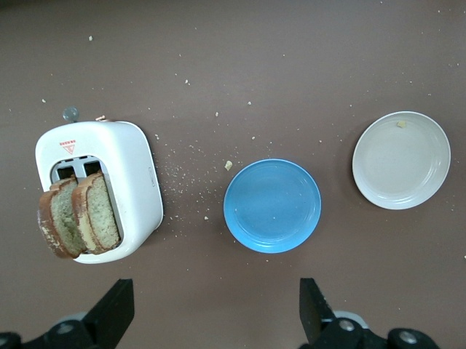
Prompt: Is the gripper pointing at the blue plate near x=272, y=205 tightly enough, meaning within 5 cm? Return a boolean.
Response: false

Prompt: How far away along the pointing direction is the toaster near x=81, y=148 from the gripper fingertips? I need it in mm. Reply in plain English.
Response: Projected onto the approach axis, the distance from the fingertips to the toaster near x=81, y=148 comes to 258 mm.

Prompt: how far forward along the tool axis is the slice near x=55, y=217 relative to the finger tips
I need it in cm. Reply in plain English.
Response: In the pointing direction, the distance still to close between the jaws and the slice near x=55, y=217 is 20.5 cm.

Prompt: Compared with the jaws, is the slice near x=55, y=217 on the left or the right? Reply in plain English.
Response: To line up with the slice near x=55, y=217, the gripper must shift left.

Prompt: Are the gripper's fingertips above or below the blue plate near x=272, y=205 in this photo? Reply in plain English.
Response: In the photo, the gripper's fingertips are below the blue plate near x=272, y=205.

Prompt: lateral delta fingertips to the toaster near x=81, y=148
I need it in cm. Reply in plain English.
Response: To line the gripper up with the toaster near x=81, y=148, it needs to move 21.7 cm to the left.

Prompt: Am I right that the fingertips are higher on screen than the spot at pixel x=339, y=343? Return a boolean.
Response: True.

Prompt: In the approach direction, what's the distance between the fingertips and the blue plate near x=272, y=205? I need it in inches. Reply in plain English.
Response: The forward offset of the blue plate near x=272, y=205 from the gripper's fingertips along the approach axis is 16.8 in.

